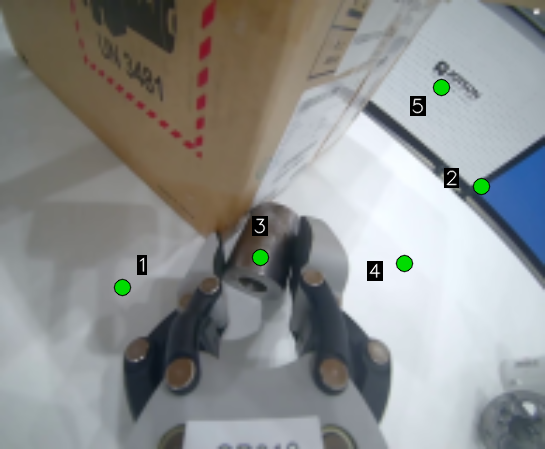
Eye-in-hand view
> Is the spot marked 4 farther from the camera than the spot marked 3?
yes
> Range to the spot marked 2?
~1720 millimetres
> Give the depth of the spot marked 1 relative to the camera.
~119 millimetres
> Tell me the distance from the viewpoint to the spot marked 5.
~1572 millimetres
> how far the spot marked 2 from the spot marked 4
~2345 millimetres
